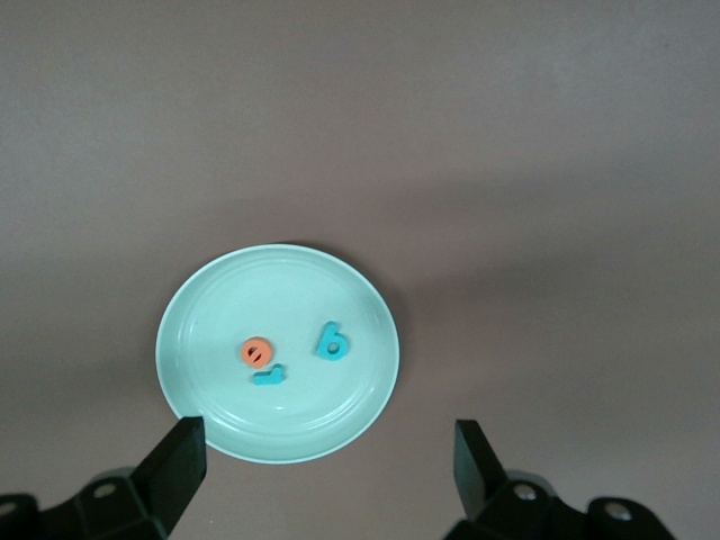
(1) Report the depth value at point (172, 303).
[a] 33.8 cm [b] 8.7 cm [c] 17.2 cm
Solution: [a]
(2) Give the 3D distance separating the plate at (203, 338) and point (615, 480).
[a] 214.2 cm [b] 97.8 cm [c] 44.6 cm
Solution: [c]
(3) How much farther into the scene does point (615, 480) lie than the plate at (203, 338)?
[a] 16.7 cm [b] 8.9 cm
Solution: [b]
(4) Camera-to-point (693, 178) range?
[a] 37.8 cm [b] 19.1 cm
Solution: [a]
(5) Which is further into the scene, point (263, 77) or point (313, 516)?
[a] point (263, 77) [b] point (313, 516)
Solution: [b]
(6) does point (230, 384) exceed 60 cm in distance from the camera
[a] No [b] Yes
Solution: [a]
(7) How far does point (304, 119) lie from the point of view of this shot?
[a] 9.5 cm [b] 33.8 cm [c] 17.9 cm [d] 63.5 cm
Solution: [b]
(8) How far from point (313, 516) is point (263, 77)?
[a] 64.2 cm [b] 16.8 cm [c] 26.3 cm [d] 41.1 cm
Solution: [d]
